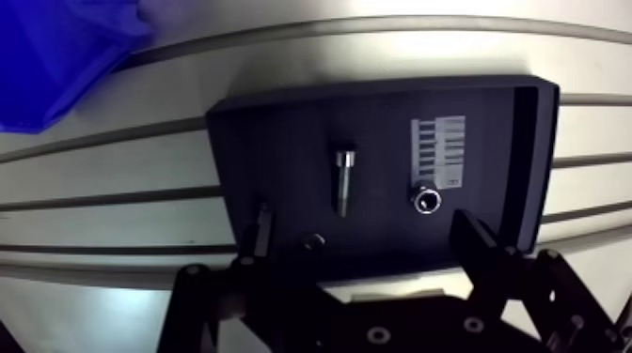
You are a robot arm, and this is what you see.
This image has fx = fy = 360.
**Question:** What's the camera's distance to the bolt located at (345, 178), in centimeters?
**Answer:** 21.9 cm

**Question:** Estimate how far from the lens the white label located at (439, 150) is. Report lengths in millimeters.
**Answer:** 217 mm

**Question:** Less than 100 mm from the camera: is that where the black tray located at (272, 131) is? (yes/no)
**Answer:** no

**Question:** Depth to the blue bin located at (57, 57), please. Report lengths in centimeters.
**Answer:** 20.5 cm

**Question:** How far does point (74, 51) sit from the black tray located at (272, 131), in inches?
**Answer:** 6.1 in

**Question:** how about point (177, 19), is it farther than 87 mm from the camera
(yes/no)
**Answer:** yes

